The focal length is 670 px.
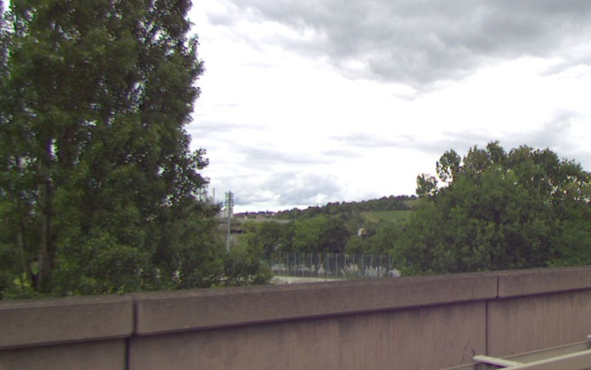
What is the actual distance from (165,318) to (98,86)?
6.28 m

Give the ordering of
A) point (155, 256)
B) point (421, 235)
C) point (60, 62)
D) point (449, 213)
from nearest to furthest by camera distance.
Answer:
1. point (60, 62)
2. point (155, 256)
3. point (421, 235)
4. point (449, 213)

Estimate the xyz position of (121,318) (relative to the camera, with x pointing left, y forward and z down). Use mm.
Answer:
(3843, 15787, 2933)

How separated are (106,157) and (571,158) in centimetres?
4693

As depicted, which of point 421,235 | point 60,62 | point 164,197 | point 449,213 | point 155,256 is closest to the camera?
point 60,62

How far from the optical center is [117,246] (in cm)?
1375

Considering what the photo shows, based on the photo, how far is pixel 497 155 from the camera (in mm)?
49947

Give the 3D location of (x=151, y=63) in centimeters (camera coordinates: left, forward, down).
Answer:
(328, 1650, -272)

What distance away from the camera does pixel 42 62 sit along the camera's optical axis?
15035 millimetres

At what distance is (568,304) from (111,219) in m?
10.1

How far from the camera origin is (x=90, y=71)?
48.8ft

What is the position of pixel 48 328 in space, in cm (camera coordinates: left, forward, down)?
(450, 1317, 258)

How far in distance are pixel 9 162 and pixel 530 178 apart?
128ft

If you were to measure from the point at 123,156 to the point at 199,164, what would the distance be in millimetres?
2148

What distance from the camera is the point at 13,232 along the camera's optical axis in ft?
48.5

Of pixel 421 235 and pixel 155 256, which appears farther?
pixel 421 235

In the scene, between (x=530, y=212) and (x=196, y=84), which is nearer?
(x=196, y=84)

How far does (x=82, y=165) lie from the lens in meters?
13.8

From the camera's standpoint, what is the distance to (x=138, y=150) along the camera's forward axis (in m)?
14.4

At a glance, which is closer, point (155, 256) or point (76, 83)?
point (76, 83)

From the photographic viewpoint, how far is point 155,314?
1569 centimetres

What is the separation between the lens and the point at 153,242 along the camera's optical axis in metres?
15.0

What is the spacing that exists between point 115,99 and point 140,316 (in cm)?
464
